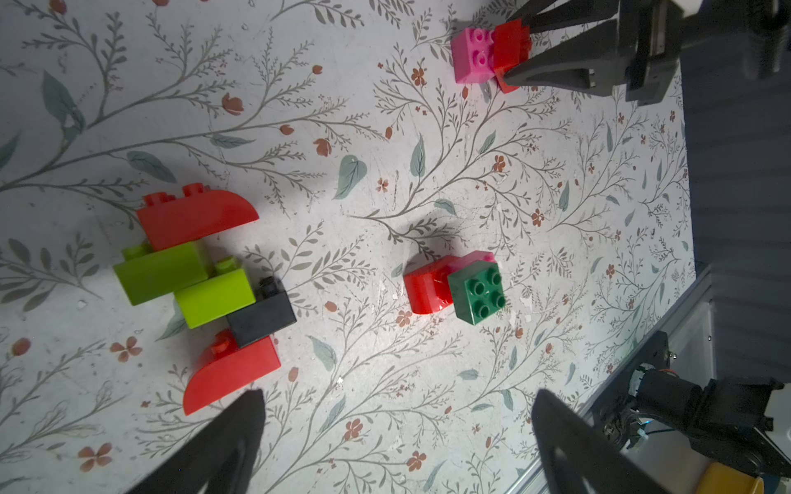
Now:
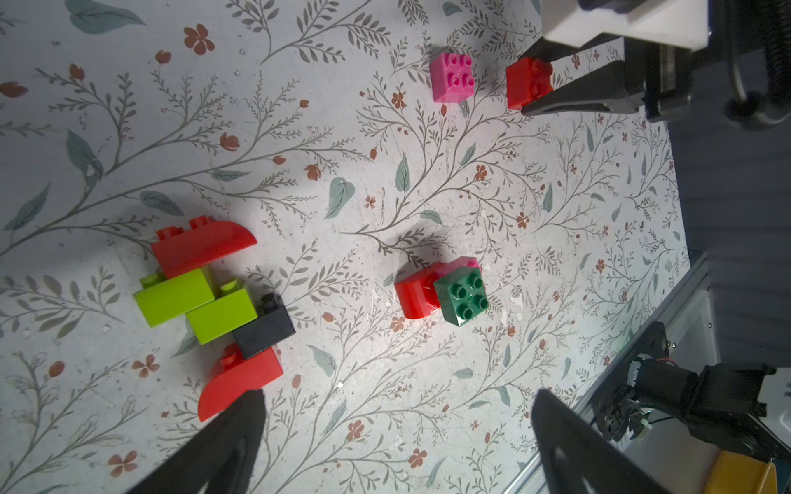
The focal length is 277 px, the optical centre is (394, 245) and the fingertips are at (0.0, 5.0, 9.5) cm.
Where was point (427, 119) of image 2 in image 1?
[447, 100]
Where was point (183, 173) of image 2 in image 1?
[178, 135]
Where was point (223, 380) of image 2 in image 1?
[213, 369]
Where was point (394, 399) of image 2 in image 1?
[396, 398]
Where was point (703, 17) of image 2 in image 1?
out of view
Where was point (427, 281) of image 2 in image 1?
[438, 275]
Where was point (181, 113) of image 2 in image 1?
[179, 65]
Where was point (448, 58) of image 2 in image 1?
[473, 34]
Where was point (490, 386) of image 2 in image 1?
[494, 389]
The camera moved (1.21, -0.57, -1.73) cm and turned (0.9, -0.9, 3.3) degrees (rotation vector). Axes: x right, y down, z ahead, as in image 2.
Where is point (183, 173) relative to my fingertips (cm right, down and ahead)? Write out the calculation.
In image 1: (178, 135)
Lens distortion: small, but non-square pixels can throw off triangulation
Depth by eye ≈ 17.3 cm
Right of the camera ≈ -13.2 cm
Down from the camera ≈ -4.2 cm
From the fingertips = (right, down, depth) - fingertips = (-13.2, -4.2, 17.3) - (0.0, 5.0, 9.5) = (-13.2, -9.2, 7.8) cm
Between the fingers? no
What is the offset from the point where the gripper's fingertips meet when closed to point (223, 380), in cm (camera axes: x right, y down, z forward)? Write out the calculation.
In image 1: (213, 369)
Lens distortion: small
Without the rotation = (213, 369) rotated by (-0.9, 0.9, -3.3) degrees = (225, 383)
Shift in y = 383 - 380 = 3 px, too small to triangulate
Depth by eye ≈ 16.0 cm
Right of the camera ≈ -9.9 cm
Down from the camera ≈ 7.3 cm
From the fingertips = (right, down, depth) - fingertips = (-9.9, 7.3, 16.0) - (0.0, 5.0, 9.5) = (-9.9, 2.3, 6.5) cm
Between the fingers? no
